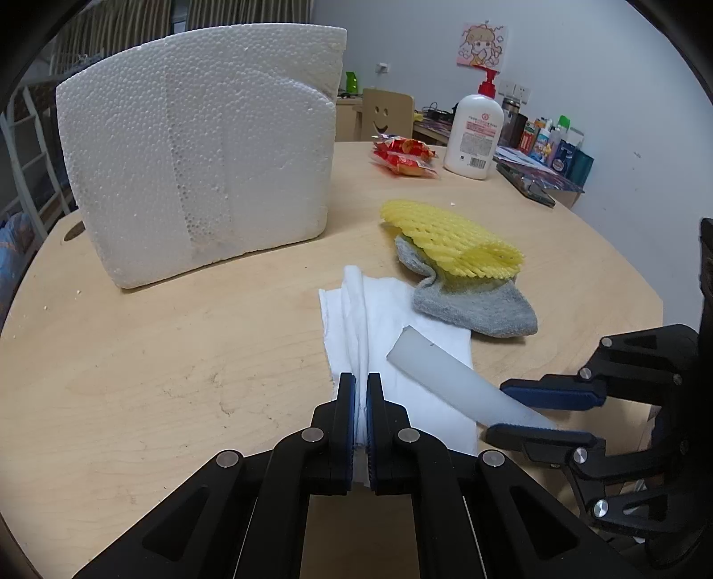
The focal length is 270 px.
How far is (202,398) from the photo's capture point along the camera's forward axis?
11.5 centimetres

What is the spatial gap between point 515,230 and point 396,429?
295 millimetres

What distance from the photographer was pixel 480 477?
0.203 ft

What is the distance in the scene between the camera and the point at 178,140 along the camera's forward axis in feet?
0.341

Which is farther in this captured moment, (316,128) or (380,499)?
(316,128)

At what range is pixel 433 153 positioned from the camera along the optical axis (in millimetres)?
380

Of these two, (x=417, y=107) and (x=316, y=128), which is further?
(x=417, y=107)

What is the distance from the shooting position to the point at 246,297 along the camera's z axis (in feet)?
0.533

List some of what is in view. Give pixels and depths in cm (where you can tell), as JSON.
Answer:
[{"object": "yellow foam net", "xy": [450, 240]}, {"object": "grey sock", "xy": [481, 307], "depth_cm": 15.6}, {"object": "red snack packet", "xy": [403, 156], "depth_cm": 32.1}, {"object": "white folded cloth", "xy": [394, 306], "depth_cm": 16.2}, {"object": "round wooden table", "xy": [178, 382], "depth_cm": 11.8}, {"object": "big white styrofoam block", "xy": [200, 169], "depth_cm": 12.4}]

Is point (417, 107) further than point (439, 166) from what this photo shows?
Yes

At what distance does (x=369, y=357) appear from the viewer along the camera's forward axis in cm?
13.9

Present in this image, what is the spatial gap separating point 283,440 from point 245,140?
0.152 meters

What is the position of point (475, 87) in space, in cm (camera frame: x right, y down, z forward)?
(60.9, -115.7, 97.4)

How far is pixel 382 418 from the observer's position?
0.090m

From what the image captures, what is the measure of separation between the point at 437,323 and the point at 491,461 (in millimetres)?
101

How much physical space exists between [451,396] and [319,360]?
69mm

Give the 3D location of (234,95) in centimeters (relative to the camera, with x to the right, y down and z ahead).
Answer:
(-6.6, -11.5, 10.2)

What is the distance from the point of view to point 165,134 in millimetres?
97
